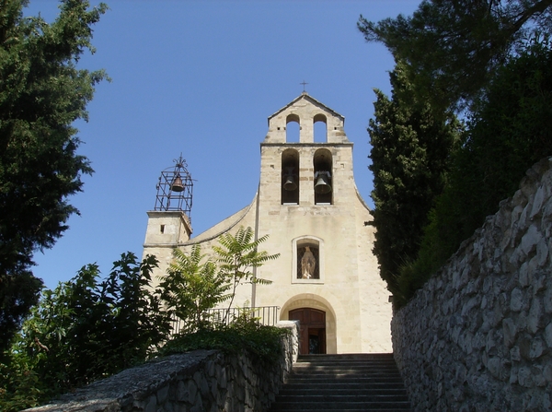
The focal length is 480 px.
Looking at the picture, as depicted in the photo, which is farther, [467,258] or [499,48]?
[499,48]

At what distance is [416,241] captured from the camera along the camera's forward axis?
890 cm

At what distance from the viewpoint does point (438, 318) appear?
17.9ft

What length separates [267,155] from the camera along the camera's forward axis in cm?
1650

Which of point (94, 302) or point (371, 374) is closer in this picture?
point (94, 302)

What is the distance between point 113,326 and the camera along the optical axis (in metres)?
5.79

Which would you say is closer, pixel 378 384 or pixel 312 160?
pixel 378 384

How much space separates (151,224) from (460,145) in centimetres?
1219

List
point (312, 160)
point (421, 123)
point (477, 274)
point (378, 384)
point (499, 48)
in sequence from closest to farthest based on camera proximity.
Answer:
point (477, 274) < point (499, 48) < point (378, 384) < point (421, 123) < point (312, 160)

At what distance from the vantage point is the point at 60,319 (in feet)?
18.6

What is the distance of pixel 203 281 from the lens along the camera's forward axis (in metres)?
8.31

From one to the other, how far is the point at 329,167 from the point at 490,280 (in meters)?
13.3

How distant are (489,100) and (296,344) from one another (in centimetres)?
738

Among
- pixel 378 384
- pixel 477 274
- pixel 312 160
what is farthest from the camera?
pixel 312 160

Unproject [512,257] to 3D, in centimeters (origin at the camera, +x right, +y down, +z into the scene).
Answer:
(166, 36, 337)

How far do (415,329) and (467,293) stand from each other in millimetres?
2777

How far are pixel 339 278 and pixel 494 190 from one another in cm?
1080

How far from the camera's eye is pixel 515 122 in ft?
12.2

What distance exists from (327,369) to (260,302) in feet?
17.3

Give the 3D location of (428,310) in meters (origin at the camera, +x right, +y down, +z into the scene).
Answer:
(1.91, 1.30, 6.02)

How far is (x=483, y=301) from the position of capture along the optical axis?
392 centimetres

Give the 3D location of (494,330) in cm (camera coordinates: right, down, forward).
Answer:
(166, 94, 365)

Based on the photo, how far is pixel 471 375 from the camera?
418 cm
